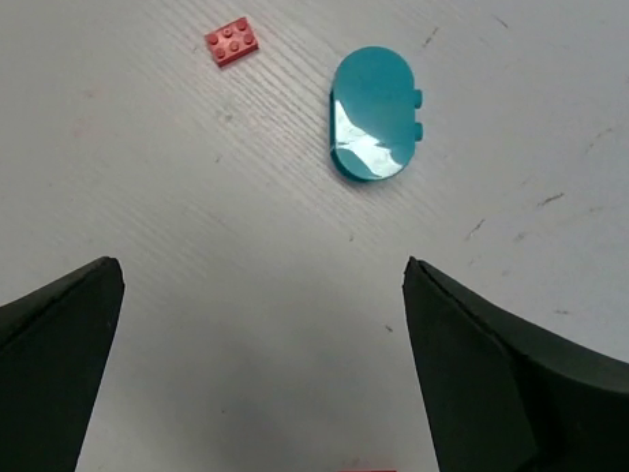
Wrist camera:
left or right of the gripper, the small red lego at (x=231, y=42)?
Left.
How far in front of the tool tip does the small red lego at (x=231, y=42) sit along the approach axis, ignoring sideways offset? Report lengths in cm. A rough figure will do.
16 centimeters.
